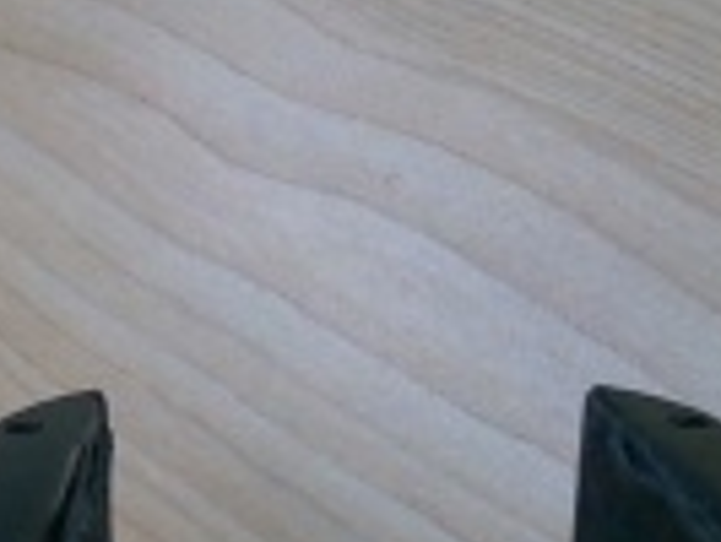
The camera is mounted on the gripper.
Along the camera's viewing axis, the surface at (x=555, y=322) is 0.16 metres out.
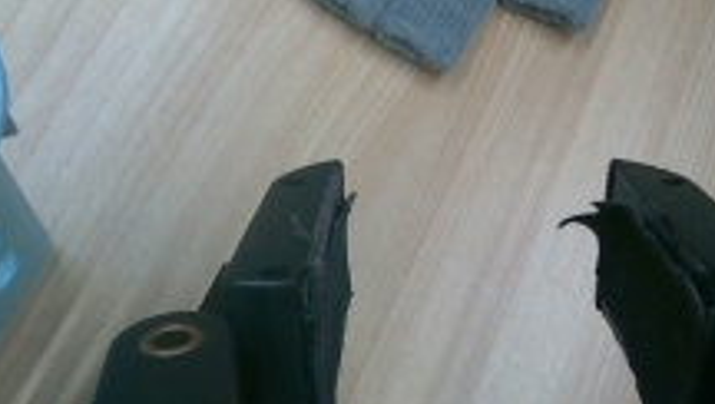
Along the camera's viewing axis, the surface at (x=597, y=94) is 0.21 metres out.
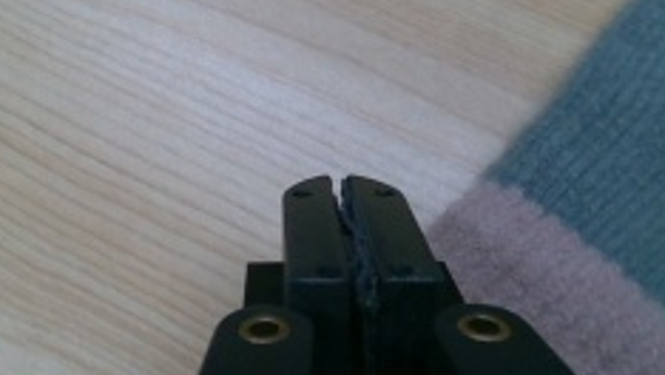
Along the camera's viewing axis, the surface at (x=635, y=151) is 0.13 metres out.
